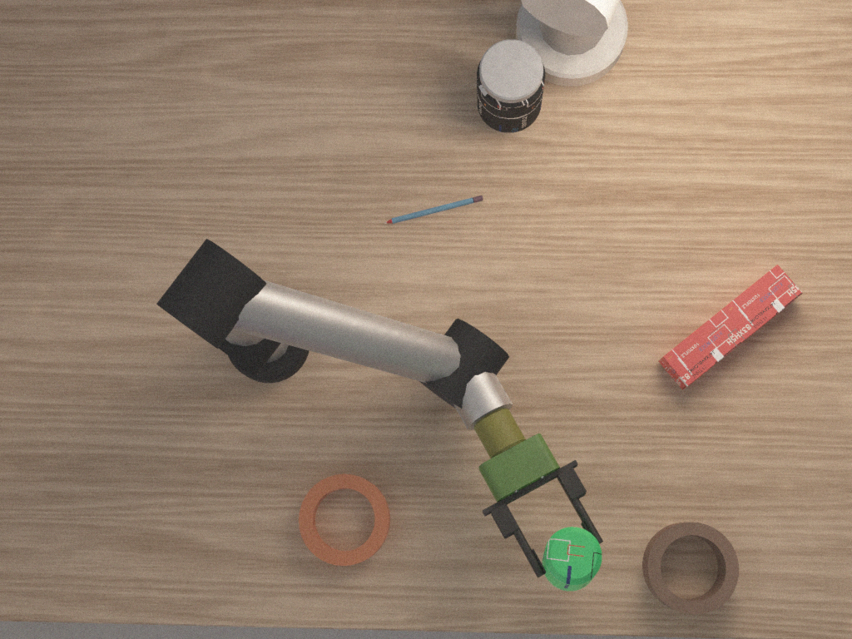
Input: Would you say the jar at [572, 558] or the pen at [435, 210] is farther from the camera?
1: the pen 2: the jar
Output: 1
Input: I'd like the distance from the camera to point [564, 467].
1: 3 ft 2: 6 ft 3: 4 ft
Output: 3
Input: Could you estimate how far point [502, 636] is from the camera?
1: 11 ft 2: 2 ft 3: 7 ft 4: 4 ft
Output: 3
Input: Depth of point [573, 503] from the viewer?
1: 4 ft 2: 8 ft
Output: 1
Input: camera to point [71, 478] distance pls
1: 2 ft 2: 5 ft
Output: 2
